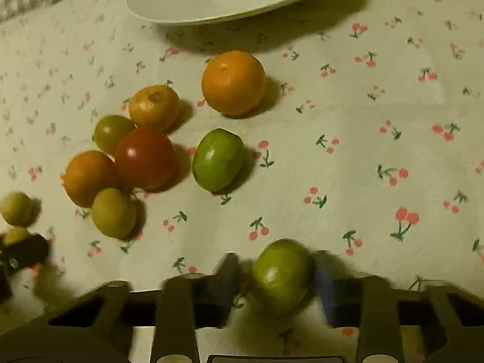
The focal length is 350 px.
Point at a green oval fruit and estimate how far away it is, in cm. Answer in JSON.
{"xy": [219, 157], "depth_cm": 19.0}
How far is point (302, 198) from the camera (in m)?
0.191
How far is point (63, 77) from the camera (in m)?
0.302
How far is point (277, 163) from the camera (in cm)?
20.5
